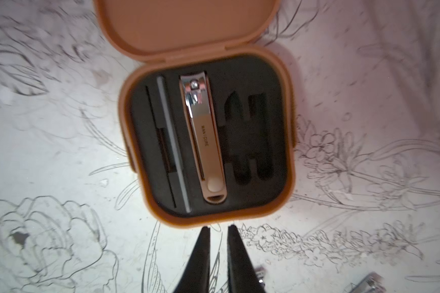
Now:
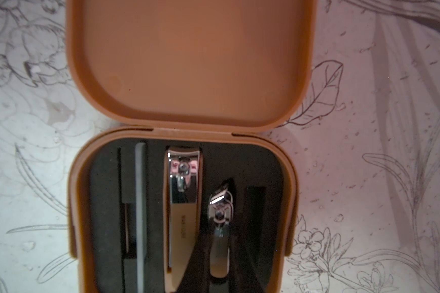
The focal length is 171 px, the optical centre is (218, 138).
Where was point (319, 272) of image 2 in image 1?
[338, 172]
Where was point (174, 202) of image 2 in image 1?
[193, 115]
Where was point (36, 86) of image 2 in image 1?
[83, 61]
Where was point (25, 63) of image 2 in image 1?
[73, 46]
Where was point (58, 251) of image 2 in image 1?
[123, 183]
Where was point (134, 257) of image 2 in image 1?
[174, 170]
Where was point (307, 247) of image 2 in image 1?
[321, 149]
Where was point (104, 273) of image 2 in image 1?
[157, 186]
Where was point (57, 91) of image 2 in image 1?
[97, 61]
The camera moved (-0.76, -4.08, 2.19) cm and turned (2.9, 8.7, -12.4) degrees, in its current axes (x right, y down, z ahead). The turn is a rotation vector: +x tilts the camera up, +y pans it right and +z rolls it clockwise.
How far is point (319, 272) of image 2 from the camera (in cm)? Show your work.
In image 1: (338, 172)
Lens distortion: small, but non-square pixels can throw off triangulation
Depth ≈ 12.3 cm
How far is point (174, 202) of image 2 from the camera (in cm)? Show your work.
In image 1: (193, 115)
Lens distortion: small, but non-square pixels can throw off triangulation
Depth ≈ 8.3 cm
